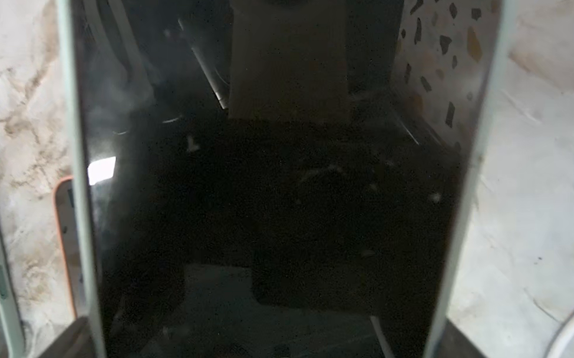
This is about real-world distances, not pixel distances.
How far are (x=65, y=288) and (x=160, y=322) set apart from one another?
20.4cm

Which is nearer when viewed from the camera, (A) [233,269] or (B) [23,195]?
(A) [233,269]

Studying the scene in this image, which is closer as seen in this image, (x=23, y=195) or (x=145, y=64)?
(x=145, y=64)

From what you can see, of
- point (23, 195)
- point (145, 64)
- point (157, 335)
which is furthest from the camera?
point (23, 195)

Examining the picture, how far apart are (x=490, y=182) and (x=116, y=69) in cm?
17.1

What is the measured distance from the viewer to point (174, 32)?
6.6cm

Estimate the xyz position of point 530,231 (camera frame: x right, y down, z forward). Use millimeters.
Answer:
(106, 19, 187)

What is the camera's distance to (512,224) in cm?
18.8

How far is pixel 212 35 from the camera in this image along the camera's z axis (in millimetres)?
66

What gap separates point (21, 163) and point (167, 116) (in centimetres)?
23.5

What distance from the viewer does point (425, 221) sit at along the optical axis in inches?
3.11

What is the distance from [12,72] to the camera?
0.794 feet

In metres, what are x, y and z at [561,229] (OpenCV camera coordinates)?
(0.117, 0.018, 0.184)

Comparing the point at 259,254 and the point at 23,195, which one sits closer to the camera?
the point at 259,254

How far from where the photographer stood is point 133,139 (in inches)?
2.93

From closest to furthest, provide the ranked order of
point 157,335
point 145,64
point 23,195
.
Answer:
point 145,64, point 157,335, point 23,195

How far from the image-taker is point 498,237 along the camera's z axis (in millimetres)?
191

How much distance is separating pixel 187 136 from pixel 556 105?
0.169 metres

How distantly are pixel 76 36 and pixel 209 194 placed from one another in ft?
0.120

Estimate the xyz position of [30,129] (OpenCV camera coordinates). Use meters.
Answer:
(-0.167, -0.031, 0.246)

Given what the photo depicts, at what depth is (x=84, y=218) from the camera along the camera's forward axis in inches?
3.13

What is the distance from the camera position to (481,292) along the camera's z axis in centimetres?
19.7

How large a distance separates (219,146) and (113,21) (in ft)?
0.094
